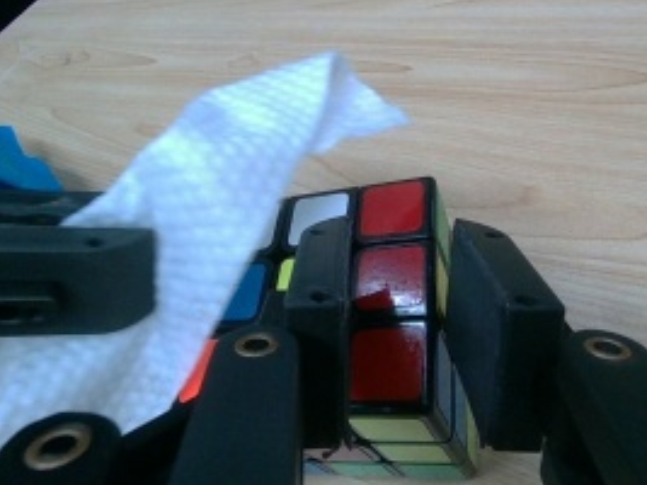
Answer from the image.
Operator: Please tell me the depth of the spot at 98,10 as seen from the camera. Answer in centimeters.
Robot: Close to 42.1 centimeters.
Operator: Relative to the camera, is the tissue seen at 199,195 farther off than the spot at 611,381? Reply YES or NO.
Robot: YES
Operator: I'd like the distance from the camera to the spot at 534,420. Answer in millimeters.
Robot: Approximately 75 millimeters.
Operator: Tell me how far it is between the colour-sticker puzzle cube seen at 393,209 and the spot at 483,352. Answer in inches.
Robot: approx 1.7 inches
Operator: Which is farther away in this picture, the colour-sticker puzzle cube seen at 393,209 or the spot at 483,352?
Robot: The colour-sticker puzzle cube seen at 393,209, by depth.
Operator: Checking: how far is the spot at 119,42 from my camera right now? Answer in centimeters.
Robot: Its depth is about 37.1 centimeters.
